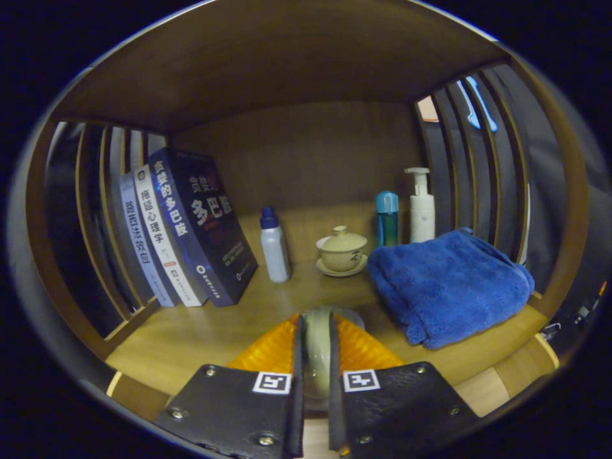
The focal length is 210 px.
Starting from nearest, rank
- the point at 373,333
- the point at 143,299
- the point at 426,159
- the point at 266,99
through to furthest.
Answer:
1. the point at 373,333
2. the point at 143,299
3. the point at 266,99
4. the point at 426,159

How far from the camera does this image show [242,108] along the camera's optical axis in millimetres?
331

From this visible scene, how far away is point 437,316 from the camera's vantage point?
5.34 inches

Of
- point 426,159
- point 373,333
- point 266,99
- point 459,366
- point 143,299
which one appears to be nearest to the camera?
point 459,366

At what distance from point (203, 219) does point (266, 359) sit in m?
0.245

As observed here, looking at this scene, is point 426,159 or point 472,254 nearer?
point 472,254

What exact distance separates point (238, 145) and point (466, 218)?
1.461ft

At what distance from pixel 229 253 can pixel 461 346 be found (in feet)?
1.106

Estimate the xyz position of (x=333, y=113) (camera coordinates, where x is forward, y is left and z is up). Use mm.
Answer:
(355, -50, 266)

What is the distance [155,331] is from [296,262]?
0.296 meters

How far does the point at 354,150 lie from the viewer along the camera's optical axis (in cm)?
37.3

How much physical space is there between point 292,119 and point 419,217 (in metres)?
0.315

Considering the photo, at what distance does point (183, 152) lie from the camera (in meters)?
0.261

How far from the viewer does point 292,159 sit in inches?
14.77

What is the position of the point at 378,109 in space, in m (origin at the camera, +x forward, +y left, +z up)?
(0.351, -0.148, 0.293)

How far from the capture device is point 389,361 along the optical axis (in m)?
0.070

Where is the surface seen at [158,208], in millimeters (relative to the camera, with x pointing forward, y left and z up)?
(231, 200, 35)

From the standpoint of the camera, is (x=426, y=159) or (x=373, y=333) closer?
(x=373, y=333)

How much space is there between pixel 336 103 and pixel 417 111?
6.86 inches

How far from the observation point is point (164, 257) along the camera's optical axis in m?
0.245

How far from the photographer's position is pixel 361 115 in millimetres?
355

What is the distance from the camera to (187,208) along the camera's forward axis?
0.240 metres

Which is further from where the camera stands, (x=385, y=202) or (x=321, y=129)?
(x=321, y=129)
